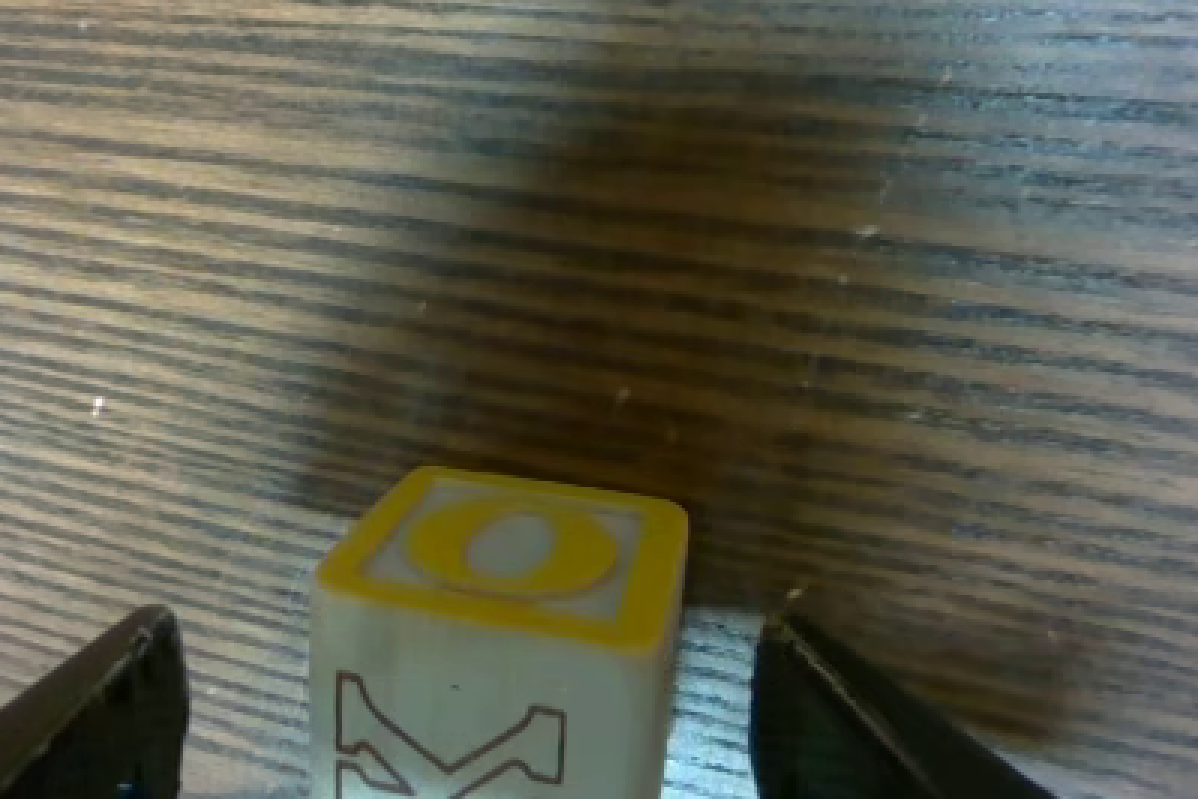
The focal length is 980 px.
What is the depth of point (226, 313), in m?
0.113
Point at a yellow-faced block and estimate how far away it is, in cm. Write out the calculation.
Location: (493, 593)
Endpoints: (314, 658), (671, 669)
Apparent span = √((671 - 314)² + (669 - 658)²) = 357 px
Actual span ≈ 2.9 cm
Depth = focal length · actual span / apparent span = 980 · 2.9 / 357 = 8.0 cm
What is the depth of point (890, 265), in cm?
9.1
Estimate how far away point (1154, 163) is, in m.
0.083
